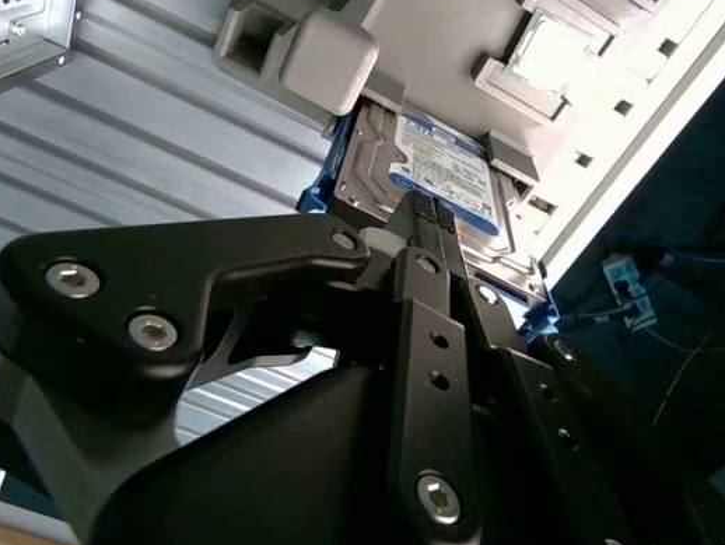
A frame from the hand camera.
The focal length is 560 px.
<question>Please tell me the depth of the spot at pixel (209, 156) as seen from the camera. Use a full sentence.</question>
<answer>Seen from the camera, the spot at pixel (209, 156) lies at a depth of 38.0 cm.</answer>
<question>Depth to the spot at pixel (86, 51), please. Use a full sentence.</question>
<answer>The range from the camera to the spot at pixel (86, 51) is 34.8 cm.</answer>
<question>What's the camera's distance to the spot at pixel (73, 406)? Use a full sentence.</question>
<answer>In this image, the depth of the spot at pixel (73, 406) is roughly 7.1 cm.</answer>
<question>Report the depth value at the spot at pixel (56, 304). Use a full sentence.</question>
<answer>The distance between the lens and the spot at pixel (56, 304) is 6.9 cm.</answer>
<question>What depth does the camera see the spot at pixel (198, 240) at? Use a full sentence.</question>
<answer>From the look of it, the spot at pixel (198, 240) is 9.3 cm from the camera.</answer>
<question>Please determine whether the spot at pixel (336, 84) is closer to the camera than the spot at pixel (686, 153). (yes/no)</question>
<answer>Yes.</answer>
